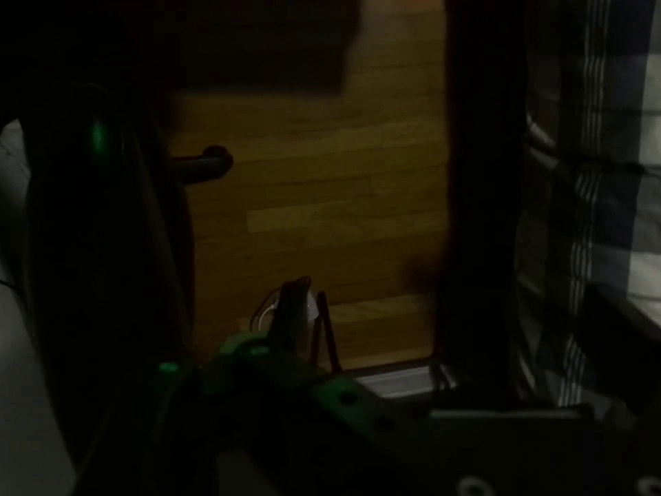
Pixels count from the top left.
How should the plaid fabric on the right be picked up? Pinch a loose fold gently.
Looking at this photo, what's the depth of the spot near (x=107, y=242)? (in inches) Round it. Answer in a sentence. I'd estimate 14 inches.
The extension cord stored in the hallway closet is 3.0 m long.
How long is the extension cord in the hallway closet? The extension cord is 3.0 m long.
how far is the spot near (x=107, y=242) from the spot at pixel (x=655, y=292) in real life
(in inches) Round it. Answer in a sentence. That's roughly 31 inches.
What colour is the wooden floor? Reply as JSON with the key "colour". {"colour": "brown"}
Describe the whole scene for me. This is a very dim indoor view looking down at a wooden plank floor. Large dark shapes stand on the left and along the bottom, with a few faint green glows on them. Plaid fabric with dark and light bands runs down the right side.
